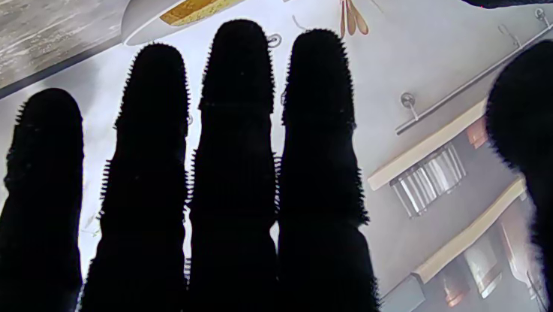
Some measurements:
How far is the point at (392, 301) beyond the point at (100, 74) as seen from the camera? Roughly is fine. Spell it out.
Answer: Nineteen centimetres.
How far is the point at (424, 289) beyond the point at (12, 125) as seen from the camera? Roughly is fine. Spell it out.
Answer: Twenty-seven centimetres.
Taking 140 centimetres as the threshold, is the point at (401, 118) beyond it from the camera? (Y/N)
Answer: N.
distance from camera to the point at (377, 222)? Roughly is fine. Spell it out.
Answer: Eighty centimetres.
